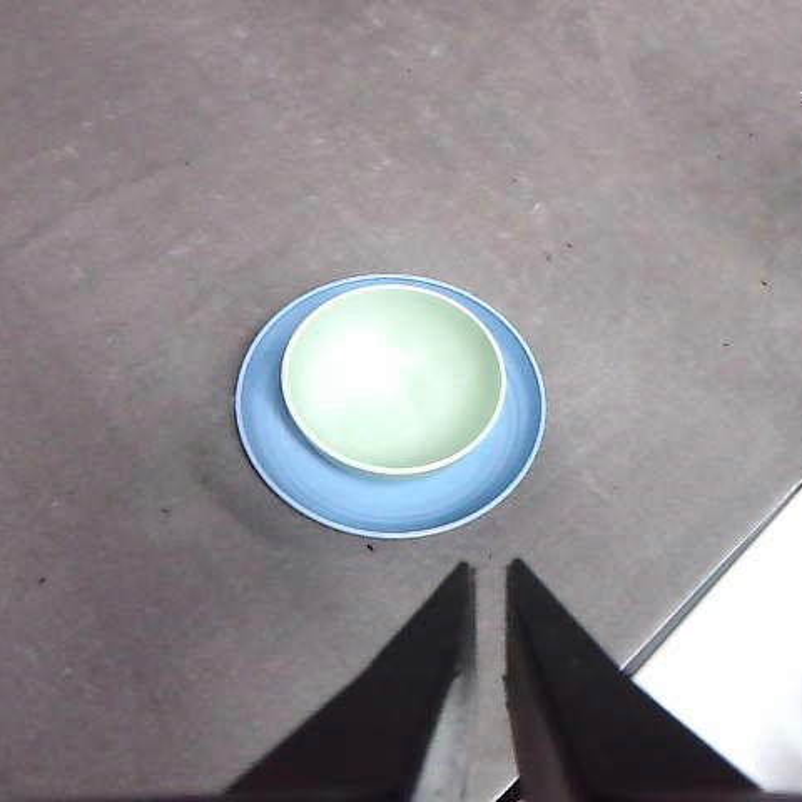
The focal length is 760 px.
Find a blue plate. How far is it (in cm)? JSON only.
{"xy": [370, 505], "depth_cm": 47.4}
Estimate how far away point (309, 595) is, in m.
0.449
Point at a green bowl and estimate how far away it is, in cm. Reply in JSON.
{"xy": [391, 368], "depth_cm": 53.1}
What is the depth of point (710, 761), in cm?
7.1
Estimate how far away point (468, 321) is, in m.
0.538
